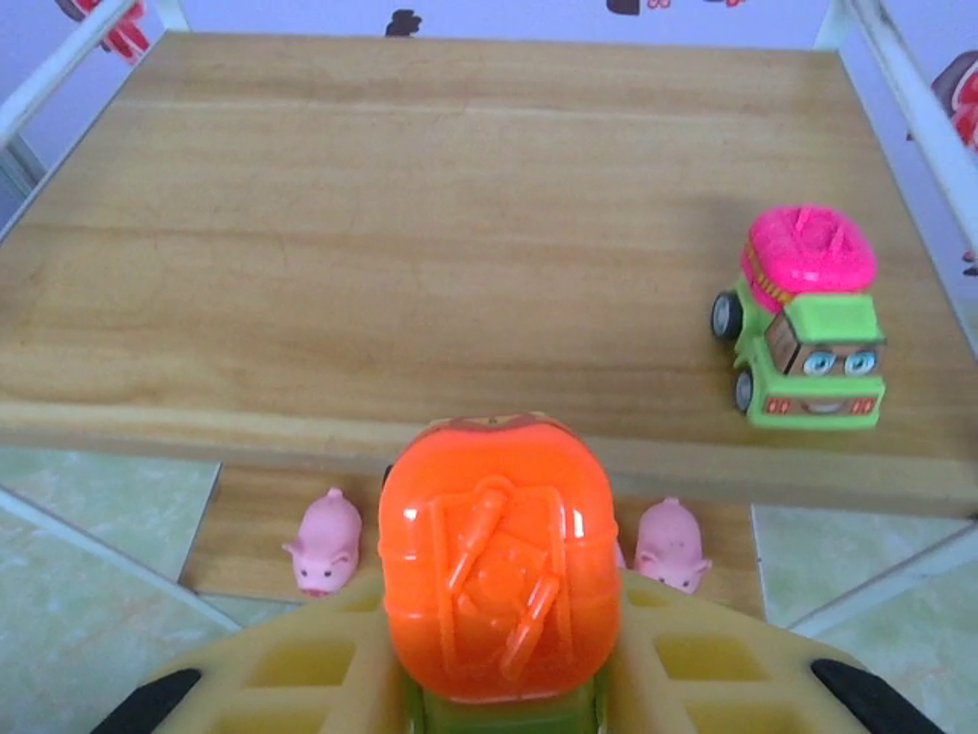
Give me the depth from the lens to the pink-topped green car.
5.2 in, roughly.

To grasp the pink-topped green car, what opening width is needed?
roughly 1.6 in

